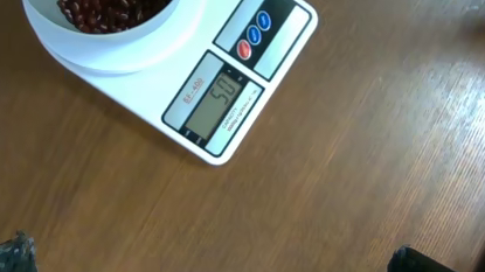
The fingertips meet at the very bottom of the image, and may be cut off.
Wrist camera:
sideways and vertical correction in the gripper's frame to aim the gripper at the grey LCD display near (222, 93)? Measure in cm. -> right: 0.5 cm; down: 3.3 cm
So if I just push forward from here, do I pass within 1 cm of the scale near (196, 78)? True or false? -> false
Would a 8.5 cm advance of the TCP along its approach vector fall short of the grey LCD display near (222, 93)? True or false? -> true
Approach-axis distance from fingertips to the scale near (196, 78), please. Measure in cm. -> 21.6 cm
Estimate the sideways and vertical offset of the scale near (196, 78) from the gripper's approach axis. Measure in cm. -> left: 1.5 cm; down: 2.2 cm
